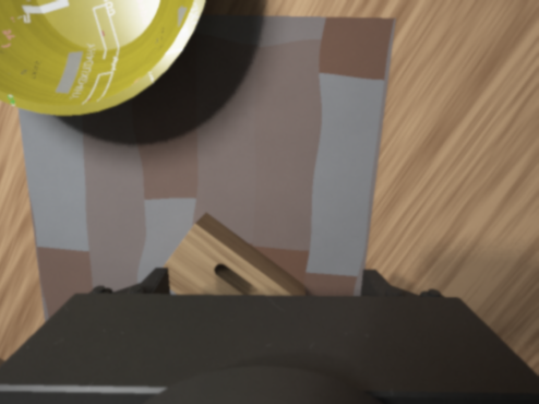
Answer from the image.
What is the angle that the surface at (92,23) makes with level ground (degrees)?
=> approx. 0°
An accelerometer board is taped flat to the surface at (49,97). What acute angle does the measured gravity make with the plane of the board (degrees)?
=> approx. 30°
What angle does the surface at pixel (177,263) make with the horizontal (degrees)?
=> approx. 0°
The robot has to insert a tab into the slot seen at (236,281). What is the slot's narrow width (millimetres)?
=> approx. 9 mm
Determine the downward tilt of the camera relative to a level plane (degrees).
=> approx. 78°
